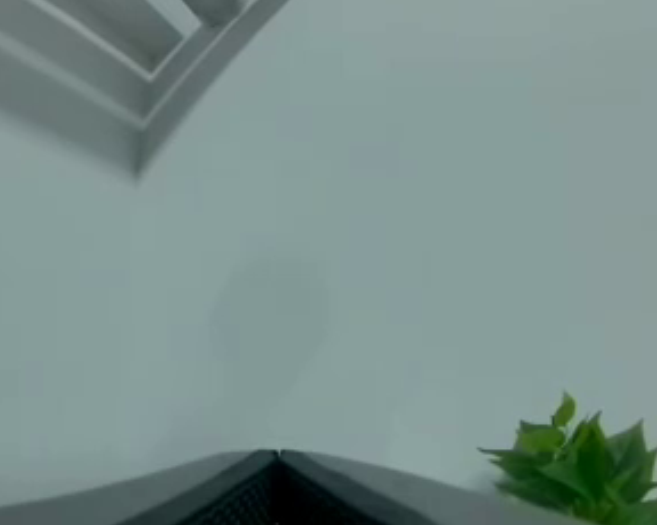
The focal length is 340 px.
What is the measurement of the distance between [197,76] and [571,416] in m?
0.935

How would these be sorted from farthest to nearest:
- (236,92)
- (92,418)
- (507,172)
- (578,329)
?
(236,92) > (92,418) > (507,172) > (578,329)

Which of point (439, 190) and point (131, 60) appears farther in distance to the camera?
point (131, 60)

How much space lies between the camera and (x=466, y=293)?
45.7 centimetres

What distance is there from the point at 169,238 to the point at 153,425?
389 mm

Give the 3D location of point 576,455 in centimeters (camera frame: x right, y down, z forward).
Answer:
(26.9, 19.5, 29.9)

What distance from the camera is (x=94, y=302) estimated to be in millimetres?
591

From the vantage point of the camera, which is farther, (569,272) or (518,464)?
(569,272)

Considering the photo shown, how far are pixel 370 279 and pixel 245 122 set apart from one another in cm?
40.8

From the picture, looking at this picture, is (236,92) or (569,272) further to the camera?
(236,92)

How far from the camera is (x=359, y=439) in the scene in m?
0.462

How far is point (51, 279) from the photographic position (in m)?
0.513

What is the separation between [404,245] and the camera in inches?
19.66

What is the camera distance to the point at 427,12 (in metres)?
0.567

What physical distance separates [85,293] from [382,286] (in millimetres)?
565

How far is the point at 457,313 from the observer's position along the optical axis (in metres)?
0.456

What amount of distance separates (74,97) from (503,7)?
2.860 ft

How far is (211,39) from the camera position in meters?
0.750

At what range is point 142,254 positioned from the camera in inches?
26.81

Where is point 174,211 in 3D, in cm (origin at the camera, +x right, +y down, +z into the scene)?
(-31.9, -11.2, 66.9)

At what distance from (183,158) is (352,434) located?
63.5 centimetres

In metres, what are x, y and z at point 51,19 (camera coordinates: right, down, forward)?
(-0.601, -0.574, 0.540)

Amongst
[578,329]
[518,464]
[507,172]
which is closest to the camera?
[518,464]
